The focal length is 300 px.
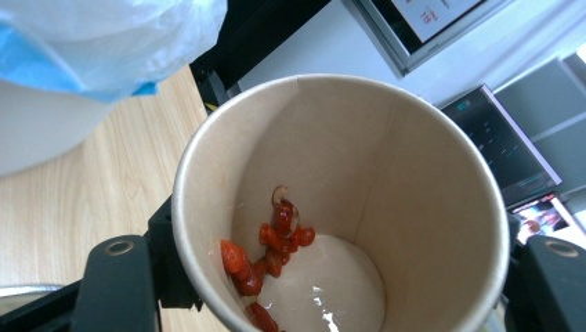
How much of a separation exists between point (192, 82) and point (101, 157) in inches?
10.94

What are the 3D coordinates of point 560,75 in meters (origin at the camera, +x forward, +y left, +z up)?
(1.633, -1.467, 0.494)

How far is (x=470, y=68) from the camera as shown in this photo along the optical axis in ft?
4.294

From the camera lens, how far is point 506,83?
1739 millimetres

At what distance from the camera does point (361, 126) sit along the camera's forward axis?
10.6 centimetres

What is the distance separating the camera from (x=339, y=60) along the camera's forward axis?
4.990 ft

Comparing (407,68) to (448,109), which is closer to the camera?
(407,68)

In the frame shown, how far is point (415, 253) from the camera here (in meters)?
0.098

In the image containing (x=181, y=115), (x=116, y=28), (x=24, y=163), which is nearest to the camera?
(x=116, y=28)

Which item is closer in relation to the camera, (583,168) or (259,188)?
(259,188)

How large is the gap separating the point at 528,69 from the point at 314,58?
1212 millimetres

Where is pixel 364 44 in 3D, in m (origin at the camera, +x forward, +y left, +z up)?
(1.454, -0.349, 0.586)

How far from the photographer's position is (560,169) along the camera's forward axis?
5.281ft

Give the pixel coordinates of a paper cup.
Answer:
(339, 201)

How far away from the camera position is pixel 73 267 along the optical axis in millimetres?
277

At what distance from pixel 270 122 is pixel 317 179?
41 millimetres

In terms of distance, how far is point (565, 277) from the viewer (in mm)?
56

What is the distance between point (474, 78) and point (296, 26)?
3.045ft
